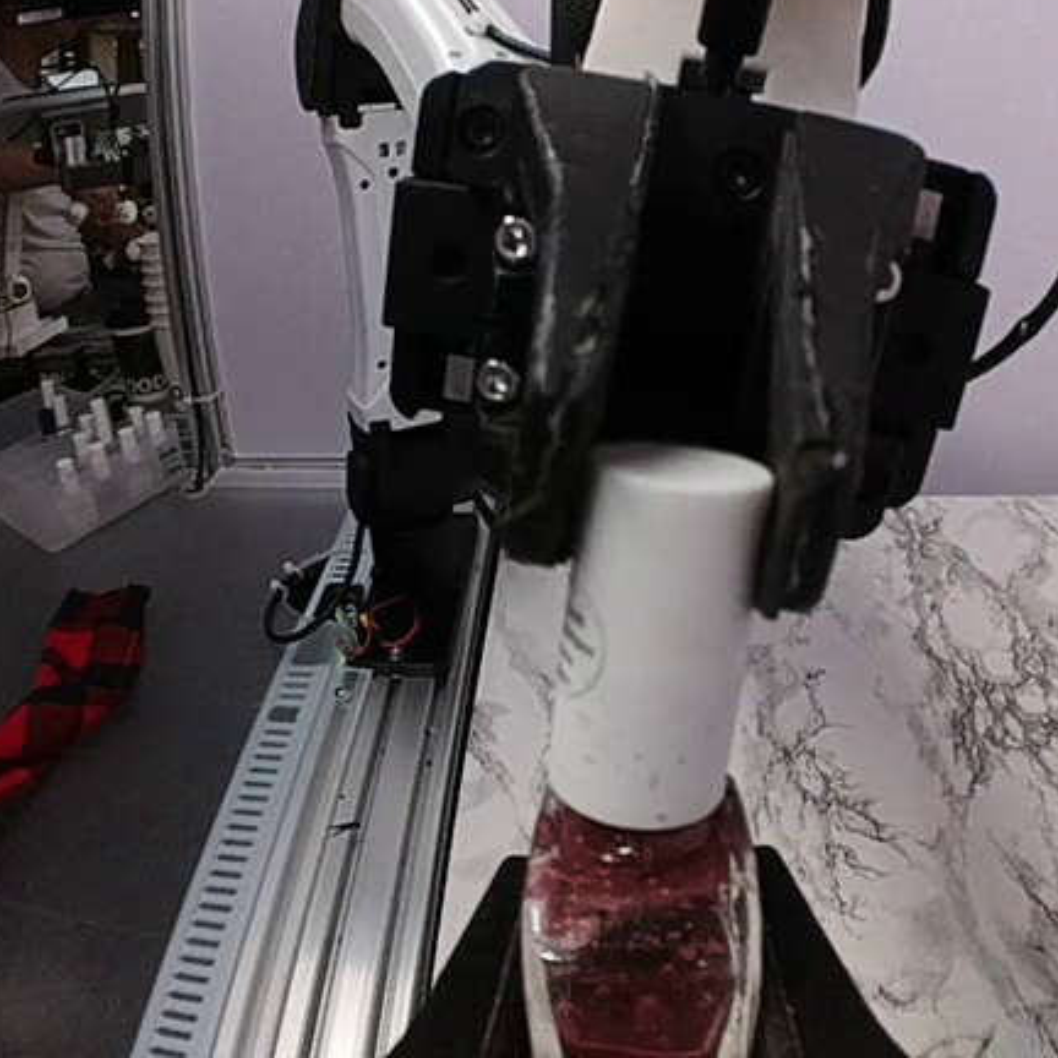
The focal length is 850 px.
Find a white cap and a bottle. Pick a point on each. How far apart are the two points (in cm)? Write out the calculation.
White cap: at (655, 620), depth ≈ 6.3 cm
Bottle: at (630, 941), depth ≈ 6.2 cm
Gap in the image plane ≈ 2.7 cm
Depth gap = 6.3 - 6.2 = 0.1 cm
Total distance = √(gap in the image plane² + depth gap²) = √(2.7² + 0.1²) = 2.7 cm
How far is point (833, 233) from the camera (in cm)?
8.7
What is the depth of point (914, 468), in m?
0.144
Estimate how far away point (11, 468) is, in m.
0.738
